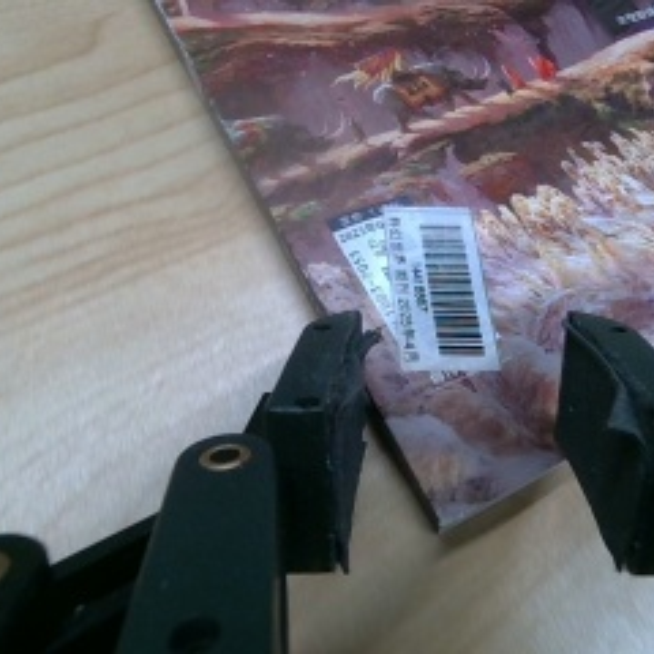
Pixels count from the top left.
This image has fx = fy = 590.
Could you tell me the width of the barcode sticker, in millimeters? 16 mm.
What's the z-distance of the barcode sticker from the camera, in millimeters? 104 mm.
